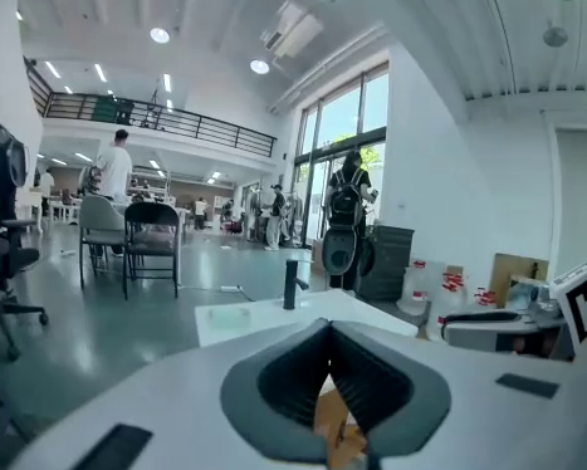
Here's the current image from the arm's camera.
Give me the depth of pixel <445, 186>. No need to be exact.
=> It's roughly 1.9 m from the lens.
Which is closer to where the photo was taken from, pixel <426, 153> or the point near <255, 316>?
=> The point near <255, 316> is the nearer one.
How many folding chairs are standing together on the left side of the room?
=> Two chairs.
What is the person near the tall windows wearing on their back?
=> The person near the windows has a dark backpack on their back.
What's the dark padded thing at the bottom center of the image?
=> It's a U-shaped cushion that looks like a face rest on a massage table.
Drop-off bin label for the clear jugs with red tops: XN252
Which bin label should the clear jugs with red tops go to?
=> They should go to the bin labeled XN252.
